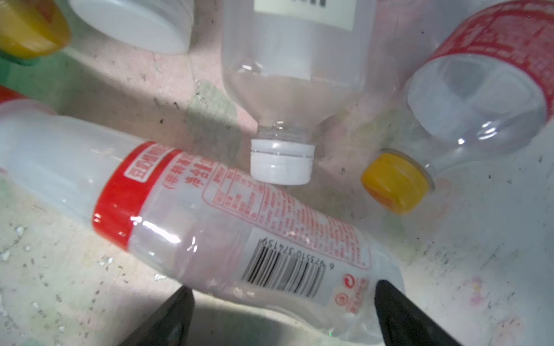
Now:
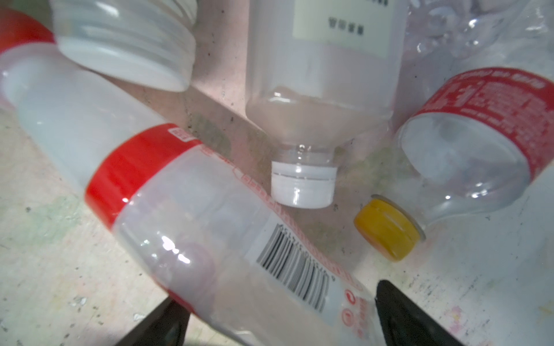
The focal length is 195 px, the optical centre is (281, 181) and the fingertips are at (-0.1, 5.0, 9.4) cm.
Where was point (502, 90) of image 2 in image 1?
[513, 22]
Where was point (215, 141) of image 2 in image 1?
[222, 107]
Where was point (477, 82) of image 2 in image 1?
[486, 20]
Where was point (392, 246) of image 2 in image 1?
[400, 196]
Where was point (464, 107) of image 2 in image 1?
[472, 46]
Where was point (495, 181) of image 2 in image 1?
[505, 118]
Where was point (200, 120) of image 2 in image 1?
[207, 87]
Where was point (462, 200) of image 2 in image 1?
[471, 146]
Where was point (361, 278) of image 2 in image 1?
[371, 249]
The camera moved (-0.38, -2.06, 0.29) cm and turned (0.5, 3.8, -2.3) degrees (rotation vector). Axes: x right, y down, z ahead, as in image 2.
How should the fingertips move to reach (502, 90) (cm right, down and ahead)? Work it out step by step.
Same point in image 1: (513, 22)
Lens distortion: small, but non-square pixels can throw off triangulation
Depth: about 8.6 cm
Right of the camera: about 9.8 cm
Down from the camera: about -3.8 cm
Offset = (right, down, depth) - fingertips = (9.8, -3.8, 8.6) - (-0.1, 5.0, 9.4) = (9.9, -8.8, -0.8) cm
Would the fingertips close on that exact spot? no
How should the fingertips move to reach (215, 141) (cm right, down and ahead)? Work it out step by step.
Same point in image 1: (222, 107)
Lens distortion: small
Corrected for the turn = (222, 107) rotated by (-0.5, -3.8, 2.3) degrees = (211, 105)
Shift in y = 105 - 141 = -36 px
Pixels from centre = 105 - 181 = -76 px
Depth = (focal length * move down - pixels from centre * move ahead) / shift = (195 * (-2.06) - (-76) * 0.29) / (-36) = (-401.7 - (-22.04)) / (-36) = -379.66 / (-36) = 10.5 cm
Right of the camera: about -3.6 cm
Down from the camera: about -2.0 cm
Offset = (right, down, depth) - fingertips = (-3.6, -2.0, 10.5) - (-0.1, 5.0, 9.4) = (-3.5, -7.0, 1.1) cm
Would the fingertips close on that exact spot? no
